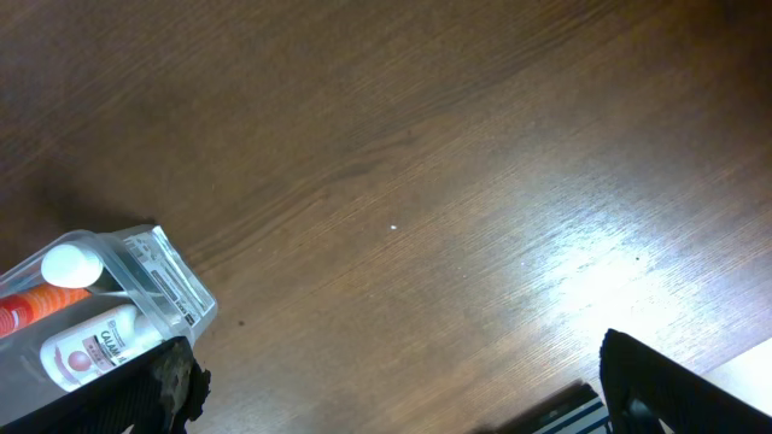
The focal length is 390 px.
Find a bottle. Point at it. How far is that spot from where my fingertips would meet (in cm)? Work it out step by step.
Where the fingertips would meet: at (381, 359), depth ≈ 9.5 cm
Bottle: at (30, 305), depth ≈ 30.5 cm
Ahead = object depth - fingertip depth = 30.5 - 9.5 = 21.0 cm
Right of the fingertips ≈ -27.7 cm
Down from the fingertips ≈ 3.6 cm
Total distance = √(ahead² + right² + down²) = √(21.0² + (-27.7)² + 3.6²) = 34.9 cm
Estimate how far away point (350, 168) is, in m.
0.37
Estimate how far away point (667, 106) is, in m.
0.36
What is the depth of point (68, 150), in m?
0.36
